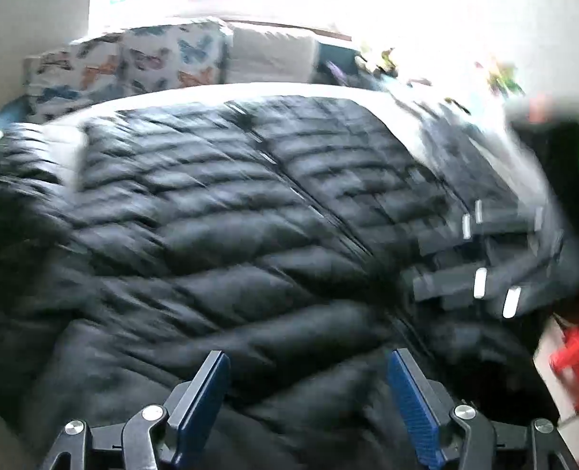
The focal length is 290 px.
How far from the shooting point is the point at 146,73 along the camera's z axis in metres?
1.271

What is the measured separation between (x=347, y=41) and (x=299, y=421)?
2.562 m

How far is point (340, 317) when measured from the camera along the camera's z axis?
166 mm

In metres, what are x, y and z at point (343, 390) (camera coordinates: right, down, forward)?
(0.028, 0.079, 0.134)

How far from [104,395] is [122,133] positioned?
27.7 centimetres

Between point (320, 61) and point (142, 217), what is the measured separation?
207.2 centimetres

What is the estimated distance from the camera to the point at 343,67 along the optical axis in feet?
6.316

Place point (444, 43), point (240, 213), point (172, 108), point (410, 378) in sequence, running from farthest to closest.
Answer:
point (444, 43)
point (172, 108)
point (240, 213)
point (410, 378)

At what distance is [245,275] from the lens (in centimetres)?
17.0

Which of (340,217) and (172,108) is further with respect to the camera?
(172,108)

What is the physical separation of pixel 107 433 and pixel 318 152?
296 millimetres

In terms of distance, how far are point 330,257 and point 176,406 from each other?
0.139 metres

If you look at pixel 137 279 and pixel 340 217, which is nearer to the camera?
pixel 137 279

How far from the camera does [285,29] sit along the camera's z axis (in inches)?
61.95

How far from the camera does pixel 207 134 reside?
29.7 centimetres

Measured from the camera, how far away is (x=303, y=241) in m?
0.196

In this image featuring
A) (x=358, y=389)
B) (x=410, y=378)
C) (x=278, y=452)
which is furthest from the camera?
(x=358, y=389)

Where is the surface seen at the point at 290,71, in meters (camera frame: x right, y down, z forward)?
(-0.009, -1.055, 1.675)

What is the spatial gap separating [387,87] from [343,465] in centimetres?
212.5

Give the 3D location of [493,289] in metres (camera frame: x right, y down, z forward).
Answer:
(0.127, 0.030, 0.149)

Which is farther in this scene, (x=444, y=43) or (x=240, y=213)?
(x=444, y=43)

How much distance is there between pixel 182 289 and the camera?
155mm

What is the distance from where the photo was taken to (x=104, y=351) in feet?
0.373
